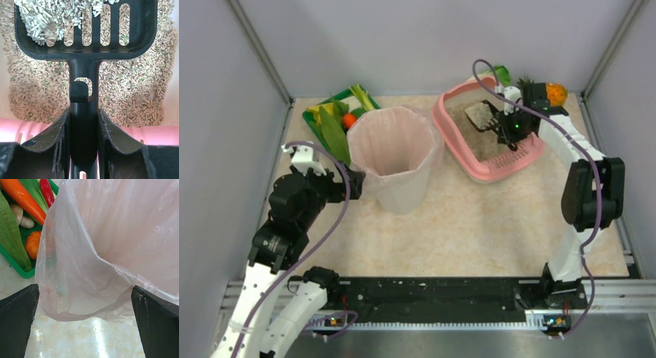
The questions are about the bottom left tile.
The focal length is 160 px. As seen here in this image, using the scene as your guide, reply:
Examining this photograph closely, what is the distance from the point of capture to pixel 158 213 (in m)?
0.28

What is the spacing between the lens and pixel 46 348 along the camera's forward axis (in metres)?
0.35

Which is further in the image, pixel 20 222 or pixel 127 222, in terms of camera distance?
pixel 20 222

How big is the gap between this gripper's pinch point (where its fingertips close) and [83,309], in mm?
75

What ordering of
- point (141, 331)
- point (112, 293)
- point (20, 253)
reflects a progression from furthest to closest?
1. point (20, 253)
2. point (112, 293)
3. point (141, 331)

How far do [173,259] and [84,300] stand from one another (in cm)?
15.6

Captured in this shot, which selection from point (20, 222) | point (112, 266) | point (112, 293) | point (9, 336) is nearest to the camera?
point (9, 336)

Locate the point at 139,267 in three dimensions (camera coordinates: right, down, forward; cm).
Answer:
(9.6, -0.2, 31.1)

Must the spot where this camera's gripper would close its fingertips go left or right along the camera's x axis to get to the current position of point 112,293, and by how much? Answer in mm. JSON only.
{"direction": "right", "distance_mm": 29}

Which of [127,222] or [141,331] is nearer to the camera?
[141,331]

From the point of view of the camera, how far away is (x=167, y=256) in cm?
26.8

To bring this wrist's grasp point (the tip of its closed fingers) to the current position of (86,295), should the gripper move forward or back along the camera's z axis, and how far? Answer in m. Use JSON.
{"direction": "forward", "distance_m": 0.047}

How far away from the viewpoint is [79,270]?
181 millimetres

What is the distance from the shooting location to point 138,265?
12.50 inches

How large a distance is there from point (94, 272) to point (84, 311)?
0.239 feet

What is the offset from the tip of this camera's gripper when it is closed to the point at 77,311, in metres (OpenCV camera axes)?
(-0.012, 0.041, 0.073)

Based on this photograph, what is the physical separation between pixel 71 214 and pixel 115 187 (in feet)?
0.51

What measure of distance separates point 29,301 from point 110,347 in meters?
0.34

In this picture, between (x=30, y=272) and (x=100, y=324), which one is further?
(x=100, y=324)

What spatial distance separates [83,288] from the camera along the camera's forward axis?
19.3cm

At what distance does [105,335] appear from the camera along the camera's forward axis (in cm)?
41.1

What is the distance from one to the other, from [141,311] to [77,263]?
0.280 feet

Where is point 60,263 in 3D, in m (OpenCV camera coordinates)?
(-0.037, -0.007, 0.206)

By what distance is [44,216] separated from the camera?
388mm

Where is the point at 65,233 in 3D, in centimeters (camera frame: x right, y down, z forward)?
(-2.8, -4.0, 18.5)

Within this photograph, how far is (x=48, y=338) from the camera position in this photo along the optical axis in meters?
0.36

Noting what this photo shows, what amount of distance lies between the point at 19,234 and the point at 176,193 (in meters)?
0.32
